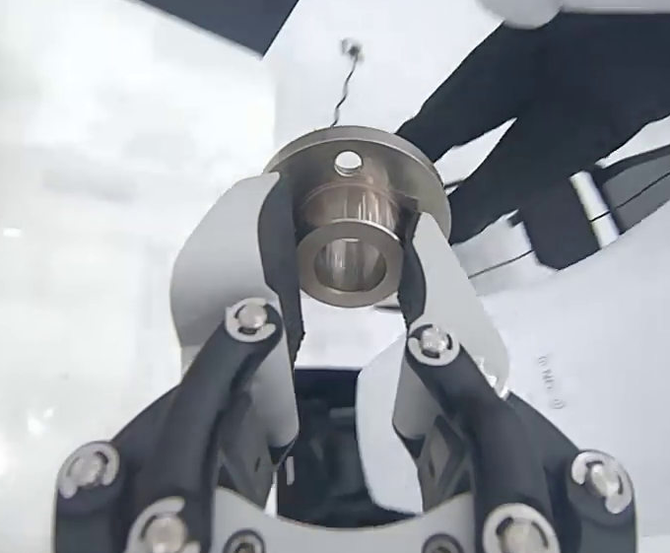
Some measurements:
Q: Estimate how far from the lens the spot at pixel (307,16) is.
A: About 198.2 cm.
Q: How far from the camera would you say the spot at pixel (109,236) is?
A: About 39.4 cm.
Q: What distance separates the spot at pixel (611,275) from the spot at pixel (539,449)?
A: About 30.7 cm.
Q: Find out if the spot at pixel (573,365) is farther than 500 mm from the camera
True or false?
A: False.
